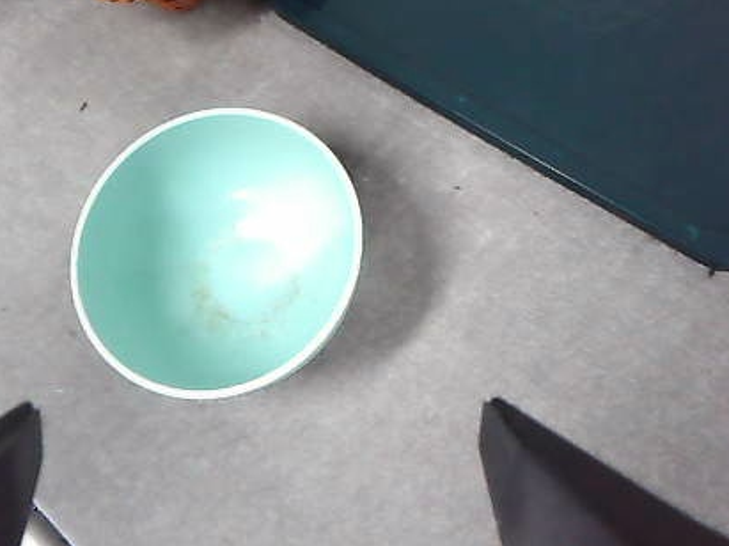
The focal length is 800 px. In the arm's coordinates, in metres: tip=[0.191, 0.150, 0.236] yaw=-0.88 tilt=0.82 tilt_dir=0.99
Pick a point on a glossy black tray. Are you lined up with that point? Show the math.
Glossy black tray: at (566, 9)
Where the gripper would land if lowered straight down: (423, 522)
Error right in the image ≈ 0.080 m
Error up in the image ≈ 0.216 m
Image right, in the arm's axes = (cos(yaw), sin(yaw)) = (cos(-0.88), sin(-0.88)) = (0.637, -0.771)
Image up, in the arm's axes = (-sin(yaw), cos(yaw)) = (0.771, 0.637)
Move = error right × image right + error up × image up = 0.080 × (0.637, -0.771) + 0.216 × (0.771, 0.637) = (0.217, 0.076) m
New position = tip + move = (0.191, 0.150) + (0.217, 0.076) = (0.408, 0.226) m
Length of the move = √(0.217² + 0.076²) = 0.230 m
Lined up (within 0.02 m)? 0.230 ≥ 0.02, so no
